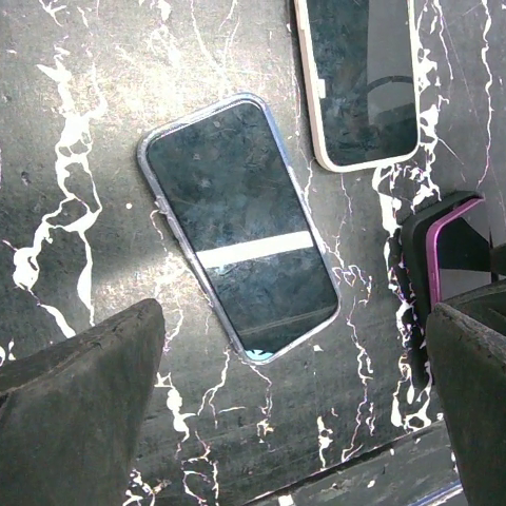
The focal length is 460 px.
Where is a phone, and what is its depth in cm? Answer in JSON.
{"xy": [214, 163], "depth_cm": 24.5}
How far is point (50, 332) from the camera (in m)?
0.233
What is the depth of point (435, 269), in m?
0.318
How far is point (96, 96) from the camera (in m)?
0.223
